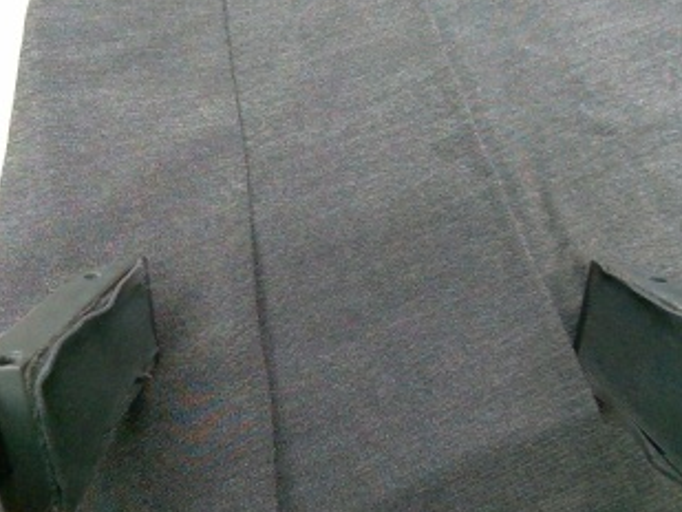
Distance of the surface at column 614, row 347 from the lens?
Approximately 0.086 m.

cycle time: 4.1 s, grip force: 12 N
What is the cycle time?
The cycle time is 4.1 s.

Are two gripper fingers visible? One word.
Yes

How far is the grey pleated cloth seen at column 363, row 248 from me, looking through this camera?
Approximately 0.108 m.

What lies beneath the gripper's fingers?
A grey cloth

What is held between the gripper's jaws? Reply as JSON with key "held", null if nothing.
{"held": null}

